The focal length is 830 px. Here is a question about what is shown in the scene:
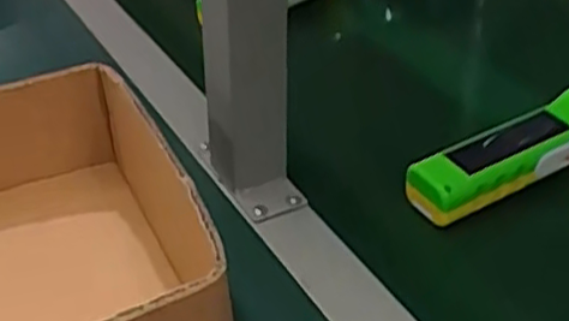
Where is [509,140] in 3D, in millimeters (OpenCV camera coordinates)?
(153, -14, 556)

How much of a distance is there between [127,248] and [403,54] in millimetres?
473

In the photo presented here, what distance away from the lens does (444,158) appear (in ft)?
1.718

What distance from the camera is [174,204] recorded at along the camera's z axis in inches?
24.03

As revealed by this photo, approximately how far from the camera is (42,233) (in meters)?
0.523

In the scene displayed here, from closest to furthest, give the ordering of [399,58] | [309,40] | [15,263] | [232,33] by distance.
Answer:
[232,33] < [15,263] < [309,40] < [399,58]

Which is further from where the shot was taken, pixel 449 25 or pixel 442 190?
pixel 449 25

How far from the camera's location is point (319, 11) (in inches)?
32.48

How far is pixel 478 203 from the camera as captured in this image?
528mm

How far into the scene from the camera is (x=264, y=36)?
19.13 inches

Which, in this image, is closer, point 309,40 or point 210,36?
point 210,36

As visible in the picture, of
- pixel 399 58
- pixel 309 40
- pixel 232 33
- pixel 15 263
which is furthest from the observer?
pixel 399 58

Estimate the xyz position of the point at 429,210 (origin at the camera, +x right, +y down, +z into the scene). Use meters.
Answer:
(0.092, 0.032, 0.524)

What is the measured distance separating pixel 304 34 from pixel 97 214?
366 millimetres

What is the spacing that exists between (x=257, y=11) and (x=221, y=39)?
0.027 meters

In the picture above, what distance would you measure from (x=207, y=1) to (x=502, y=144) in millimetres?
219

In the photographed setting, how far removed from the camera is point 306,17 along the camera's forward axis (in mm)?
817

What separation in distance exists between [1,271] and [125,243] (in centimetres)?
8.2

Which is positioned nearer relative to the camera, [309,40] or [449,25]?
[309,40]

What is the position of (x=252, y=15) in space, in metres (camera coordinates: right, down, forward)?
(-0.019, -0.088, 0.499)

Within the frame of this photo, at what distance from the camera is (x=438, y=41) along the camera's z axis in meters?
0.971

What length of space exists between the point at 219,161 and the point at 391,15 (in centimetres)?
38.3

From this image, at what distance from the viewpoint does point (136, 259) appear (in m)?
0.576
